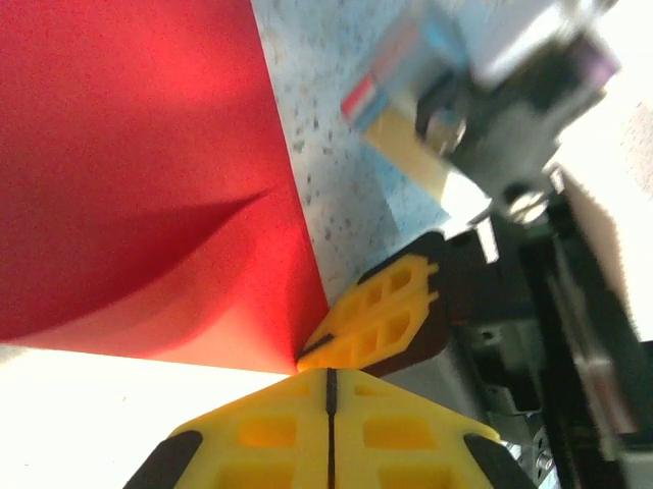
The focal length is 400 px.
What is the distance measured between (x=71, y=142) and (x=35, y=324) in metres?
0.05

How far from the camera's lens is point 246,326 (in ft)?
0.44

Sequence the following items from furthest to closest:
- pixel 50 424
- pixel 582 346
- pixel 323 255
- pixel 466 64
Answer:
pixel 323 255
pixel 50 424
pixel 582 346
pixel 466 64

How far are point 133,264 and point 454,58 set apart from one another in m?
0.09

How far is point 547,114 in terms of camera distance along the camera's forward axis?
0.06 meters

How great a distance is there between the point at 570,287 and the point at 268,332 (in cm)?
9.4

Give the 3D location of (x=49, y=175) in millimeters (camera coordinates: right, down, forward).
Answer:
(-66, -16, 93)

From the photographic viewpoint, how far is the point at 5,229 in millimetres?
91

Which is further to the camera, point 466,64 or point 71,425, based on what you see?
point 71,425

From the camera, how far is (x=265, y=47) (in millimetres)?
118

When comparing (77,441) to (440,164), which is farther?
(77,441)

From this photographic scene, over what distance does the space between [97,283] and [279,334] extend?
0.06 m

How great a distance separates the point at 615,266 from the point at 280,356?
4.21 inches

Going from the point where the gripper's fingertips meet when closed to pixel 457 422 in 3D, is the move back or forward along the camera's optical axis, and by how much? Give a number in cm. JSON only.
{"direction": "back", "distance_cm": 2.9}

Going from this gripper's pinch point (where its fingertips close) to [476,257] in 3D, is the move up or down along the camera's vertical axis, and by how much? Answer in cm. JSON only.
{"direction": "up", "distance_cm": 3.0}

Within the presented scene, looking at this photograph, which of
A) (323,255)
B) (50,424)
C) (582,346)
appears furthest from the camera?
(323,255)

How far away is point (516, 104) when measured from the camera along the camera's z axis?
0.06 metres

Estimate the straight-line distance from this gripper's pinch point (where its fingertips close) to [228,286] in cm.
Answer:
5.2

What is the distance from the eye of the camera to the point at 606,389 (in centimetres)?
7.7

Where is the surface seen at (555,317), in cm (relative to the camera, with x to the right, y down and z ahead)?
(5.8, 1.9, 10.0)

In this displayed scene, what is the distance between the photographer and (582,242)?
0.10 m

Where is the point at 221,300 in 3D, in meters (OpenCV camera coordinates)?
(-0.034, 0.018, 0.128)

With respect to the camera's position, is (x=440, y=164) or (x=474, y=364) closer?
(x=440, y=164)

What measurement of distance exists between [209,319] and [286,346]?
0.110ft

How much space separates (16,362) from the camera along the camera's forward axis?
0.10m

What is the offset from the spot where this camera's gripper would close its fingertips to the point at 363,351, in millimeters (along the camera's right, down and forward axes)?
(10, -1, 30)

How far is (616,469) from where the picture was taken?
0.268ft
